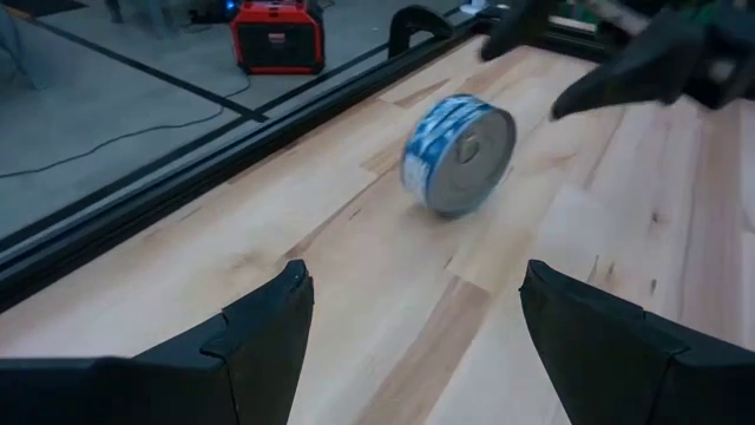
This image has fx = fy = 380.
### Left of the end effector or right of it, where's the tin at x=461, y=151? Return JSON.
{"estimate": "right"}

